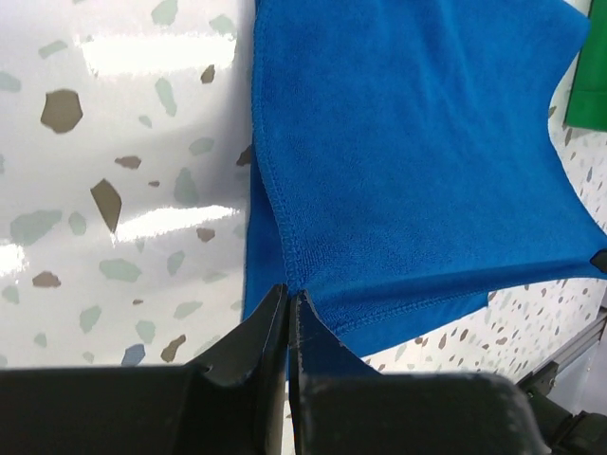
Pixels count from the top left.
In the approach direction, what's the distance between the fingertips and the blue towel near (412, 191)?
(A) 0.140 meters
(B) 0.093 meters
(C) 0.062 meters
(B) 0.093 meters

What is the Euclidean distance from the gripper fingertips to the green tray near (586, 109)?
(A) 0.389 meters
(B) 0.200 meters
(A) 0.389 meters

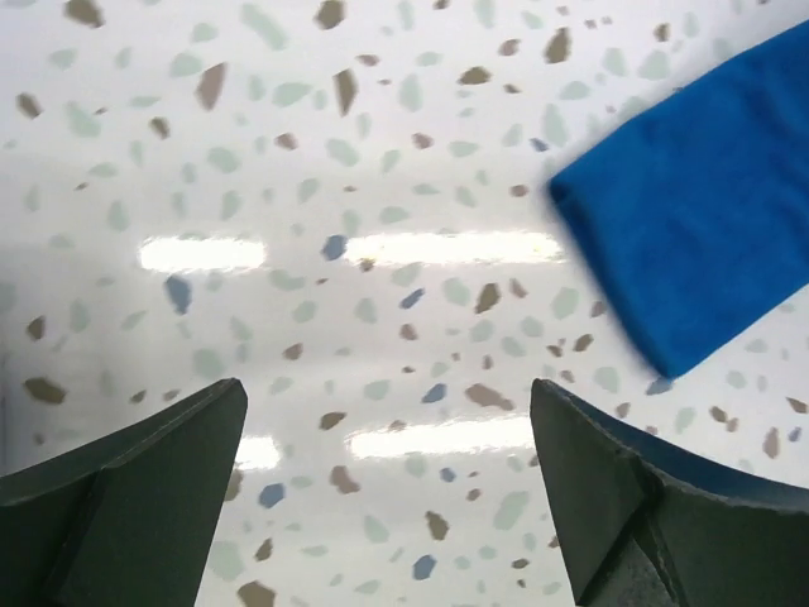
In the approach direction, what's the distance between the fingertips and the blue towel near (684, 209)?
(A) 0.175 meters
(B) 0.098 meters
(A) 0.175 meters

